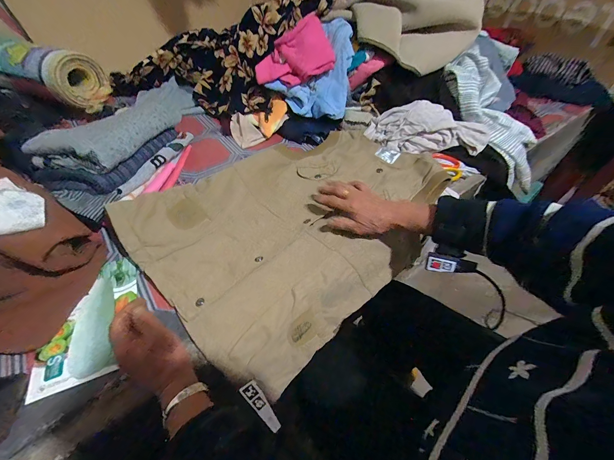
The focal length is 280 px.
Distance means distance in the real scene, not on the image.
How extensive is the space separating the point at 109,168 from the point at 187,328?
13.42 inches

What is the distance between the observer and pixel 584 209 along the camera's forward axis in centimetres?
128.7

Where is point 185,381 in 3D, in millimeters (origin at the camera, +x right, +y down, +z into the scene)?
(-141, 176, 322)

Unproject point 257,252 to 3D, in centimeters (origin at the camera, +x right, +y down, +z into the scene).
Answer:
(-8.8, 4.0, 49.4)

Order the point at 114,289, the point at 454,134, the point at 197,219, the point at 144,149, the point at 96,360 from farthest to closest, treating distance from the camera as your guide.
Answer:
the point at 454,134 > the point at 144,149 > the point at 197,219 > the point at 114,289 > the point at 96,360

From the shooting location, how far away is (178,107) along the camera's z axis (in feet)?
2.92

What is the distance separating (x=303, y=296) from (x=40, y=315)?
0.54 meters

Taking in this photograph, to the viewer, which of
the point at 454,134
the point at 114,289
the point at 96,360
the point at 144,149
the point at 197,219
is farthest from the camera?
the point at 454,134

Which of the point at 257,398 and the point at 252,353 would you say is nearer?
the point at 257,398

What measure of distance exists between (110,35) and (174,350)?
146.3 cm

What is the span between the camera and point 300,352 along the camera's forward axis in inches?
18.21

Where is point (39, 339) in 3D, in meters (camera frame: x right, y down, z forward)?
(-0.529, 0.217, 0.548)

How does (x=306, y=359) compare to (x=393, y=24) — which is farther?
(x=393, y=24)

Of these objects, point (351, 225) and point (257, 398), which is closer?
point (257, 398)

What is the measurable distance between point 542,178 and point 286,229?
1.48 m

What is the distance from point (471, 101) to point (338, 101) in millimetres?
355

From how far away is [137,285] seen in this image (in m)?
0.46

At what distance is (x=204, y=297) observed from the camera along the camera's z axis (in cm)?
43.6

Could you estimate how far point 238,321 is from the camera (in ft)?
1.35

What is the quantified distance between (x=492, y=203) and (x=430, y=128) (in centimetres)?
36.7

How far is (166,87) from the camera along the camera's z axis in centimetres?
94.2

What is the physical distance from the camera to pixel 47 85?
0.72 meters

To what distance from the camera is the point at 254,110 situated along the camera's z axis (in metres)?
0.78
